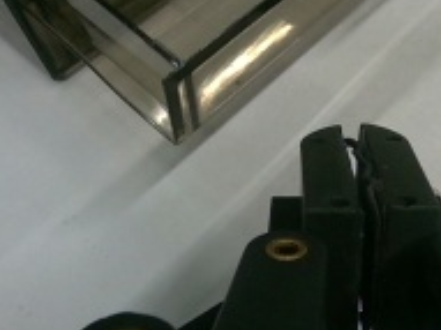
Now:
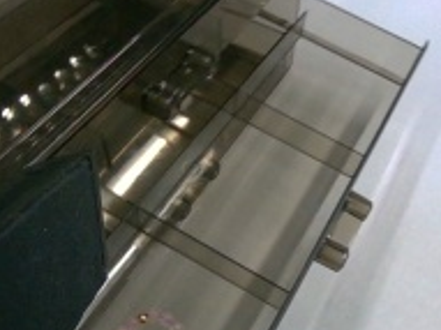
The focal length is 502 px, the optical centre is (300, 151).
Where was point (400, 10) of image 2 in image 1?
out of view
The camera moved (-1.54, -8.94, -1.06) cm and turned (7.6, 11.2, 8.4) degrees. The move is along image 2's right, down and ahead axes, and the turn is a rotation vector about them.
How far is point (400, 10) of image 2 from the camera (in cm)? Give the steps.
Same point in image 1: out of view, so can't triangulate
Estimated depth: about 37.1 cm
